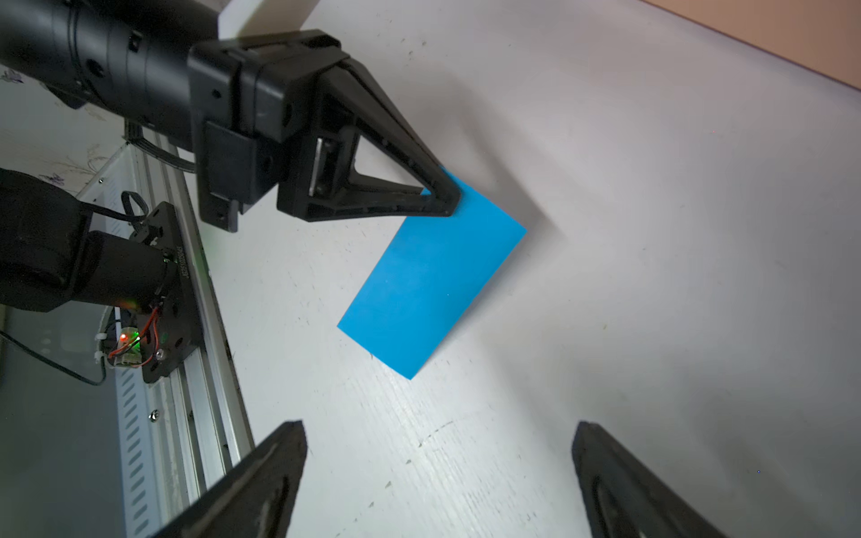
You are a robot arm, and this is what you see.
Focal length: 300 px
depth to the paper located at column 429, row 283: 18.1 cm.
gripper lateral delta to the paper: 0.4 cm to the left.
